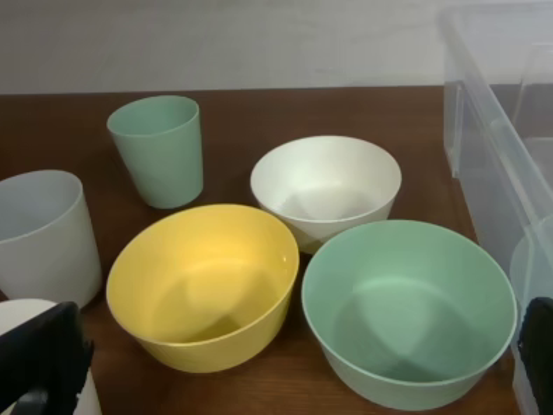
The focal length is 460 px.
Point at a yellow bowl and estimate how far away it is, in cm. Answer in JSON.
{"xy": [203, 269], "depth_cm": 31.4}
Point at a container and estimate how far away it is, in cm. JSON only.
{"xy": [409, 303], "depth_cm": 30.6}
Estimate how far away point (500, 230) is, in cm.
29.1
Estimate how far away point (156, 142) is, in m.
0.360
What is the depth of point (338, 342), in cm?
28.3
